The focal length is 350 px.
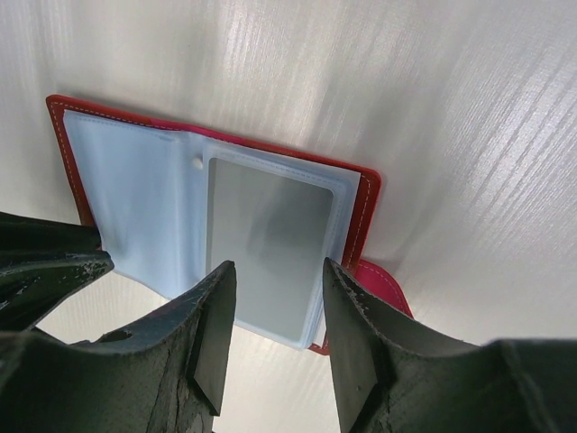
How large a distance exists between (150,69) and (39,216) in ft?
0.465

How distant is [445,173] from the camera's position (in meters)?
0.128

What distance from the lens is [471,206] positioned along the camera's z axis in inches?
5.11

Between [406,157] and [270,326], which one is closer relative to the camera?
[406,157]

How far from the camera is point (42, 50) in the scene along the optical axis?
0.543ft

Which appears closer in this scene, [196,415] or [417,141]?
[196,415]

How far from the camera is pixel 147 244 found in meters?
0.191

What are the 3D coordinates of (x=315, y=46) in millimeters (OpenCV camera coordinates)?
(9, -61, 124)

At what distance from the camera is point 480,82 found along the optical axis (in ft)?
0.365

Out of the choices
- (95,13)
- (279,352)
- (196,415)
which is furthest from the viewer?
(279,352)

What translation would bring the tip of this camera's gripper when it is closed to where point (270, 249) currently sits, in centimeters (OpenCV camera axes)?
(-0.5, -0.7, 1.2)

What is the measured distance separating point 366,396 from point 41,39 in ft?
0.655

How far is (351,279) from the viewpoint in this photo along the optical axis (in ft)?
0.391

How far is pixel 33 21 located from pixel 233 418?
26.6 cm

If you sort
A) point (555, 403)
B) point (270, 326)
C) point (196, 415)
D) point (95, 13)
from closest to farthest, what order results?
point (555, 403)
point (196, 415)
point (95, 13)
point (270, 326)

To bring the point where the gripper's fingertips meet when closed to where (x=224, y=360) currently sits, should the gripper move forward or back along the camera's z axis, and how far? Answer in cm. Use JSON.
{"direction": "back", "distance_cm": 3.1}

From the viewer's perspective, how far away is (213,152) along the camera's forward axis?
15.0 cm

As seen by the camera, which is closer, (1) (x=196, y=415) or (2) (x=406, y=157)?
(1) (x=196, y=415)

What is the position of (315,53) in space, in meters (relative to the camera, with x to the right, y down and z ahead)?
(0.009, -0.059, 0.125)

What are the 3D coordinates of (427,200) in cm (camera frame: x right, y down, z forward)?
(5.3, -0.7, 13.4)

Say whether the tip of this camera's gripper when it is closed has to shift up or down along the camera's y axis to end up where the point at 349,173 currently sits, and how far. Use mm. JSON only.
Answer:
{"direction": "up", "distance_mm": 38}

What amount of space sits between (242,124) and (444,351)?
0.379ft

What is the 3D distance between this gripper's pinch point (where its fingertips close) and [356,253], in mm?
34

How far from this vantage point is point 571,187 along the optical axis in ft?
0.379

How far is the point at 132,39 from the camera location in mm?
147

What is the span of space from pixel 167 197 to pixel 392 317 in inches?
4.78

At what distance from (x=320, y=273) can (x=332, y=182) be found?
4.3 cm
